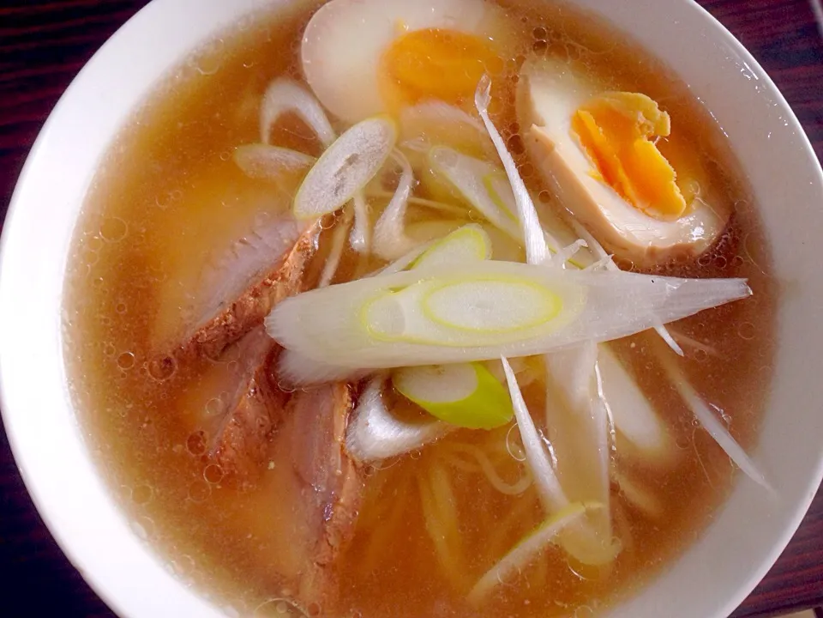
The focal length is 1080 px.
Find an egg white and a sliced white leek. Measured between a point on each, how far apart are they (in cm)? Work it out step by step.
Egg white: pixel (585, 189), depth ≈ 22.7 cm
Sliced white leek: pixel (482, 312), depth ≈ 21.3 cm
Gap in the image plane ≈ 3.4 cm
Depth gap = 22.7 - 21.3 = 1.4 cm
Distance = √(gap in the image plane² + depth gap²) = √(3.4² + 1.4²) = 3.7 cm
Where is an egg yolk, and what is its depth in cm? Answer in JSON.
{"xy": [631, 151], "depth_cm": 23.2}
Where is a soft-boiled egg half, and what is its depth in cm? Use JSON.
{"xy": [615, 165], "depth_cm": 23.2}
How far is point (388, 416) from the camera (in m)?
0.223
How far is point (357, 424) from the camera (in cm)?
22.2
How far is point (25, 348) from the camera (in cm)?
22.1
